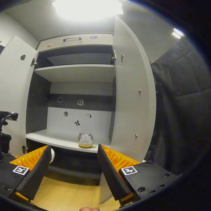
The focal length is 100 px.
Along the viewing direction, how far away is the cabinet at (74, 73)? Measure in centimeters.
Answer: Roughly 50.3 centimeters.
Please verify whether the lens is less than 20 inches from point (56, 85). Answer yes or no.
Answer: No.
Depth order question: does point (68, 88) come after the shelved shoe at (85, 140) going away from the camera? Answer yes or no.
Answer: Yes.
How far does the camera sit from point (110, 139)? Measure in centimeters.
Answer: Approximately 53.6 centimeters.
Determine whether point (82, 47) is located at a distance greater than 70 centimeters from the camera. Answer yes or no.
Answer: No.
